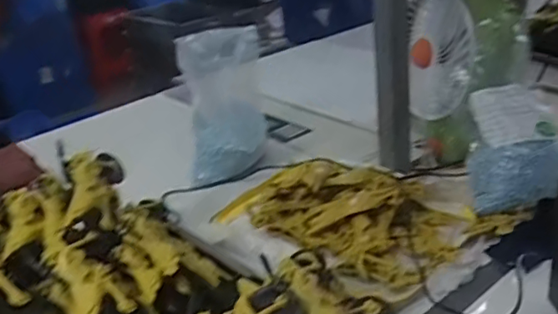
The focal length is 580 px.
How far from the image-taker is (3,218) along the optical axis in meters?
0.553

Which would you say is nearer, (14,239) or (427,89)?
(14,239)

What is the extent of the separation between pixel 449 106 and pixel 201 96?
0.332 m

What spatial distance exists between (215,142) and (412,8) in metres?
0.322

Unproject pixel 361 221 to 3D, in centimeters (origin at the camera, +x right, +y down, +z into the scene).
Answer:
(8.9, 7.0, 62.5)

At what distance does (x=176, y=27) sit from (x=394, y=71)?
6.112 feet

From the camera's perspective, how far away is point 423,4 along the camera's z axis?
74.9 cm

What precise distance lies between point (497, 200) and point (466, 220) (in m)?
0.060

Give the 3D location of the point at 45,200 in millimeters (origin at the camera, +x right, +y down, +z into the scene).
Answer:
(-222, 41, 550)

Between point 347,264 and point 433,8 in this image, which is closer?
point 347,264

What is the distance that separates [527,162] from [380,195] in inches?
7.13

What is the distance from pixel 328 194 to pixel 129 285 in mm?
260

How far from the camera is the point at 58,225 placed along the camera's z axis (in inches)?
21.22

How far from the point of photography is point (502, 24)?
2.327ft

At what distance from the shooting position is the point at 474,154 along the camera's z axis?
71.6 centimetres

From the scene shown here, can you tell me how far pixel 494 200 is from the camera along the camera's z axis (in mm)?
667

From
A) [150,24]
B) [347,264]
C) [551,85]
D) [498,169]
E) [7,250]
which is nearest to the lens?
[7,250]

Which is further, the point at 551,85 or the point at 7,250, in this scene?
the point at 551,85

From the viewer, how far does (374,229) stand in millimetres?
620

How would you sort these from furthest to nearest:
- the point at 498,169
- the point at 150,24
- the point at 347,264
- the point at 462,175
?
the point at 150,24
the point at 462,175
the point at 498,169
the point at 347,264

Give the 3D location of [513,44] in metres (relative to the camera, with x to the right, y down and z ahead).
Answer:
(0.276, -0.132, 0.681)

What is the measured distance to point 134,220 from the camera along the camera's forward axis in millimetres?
540

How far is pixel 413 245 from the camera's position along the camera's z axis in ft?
1.986
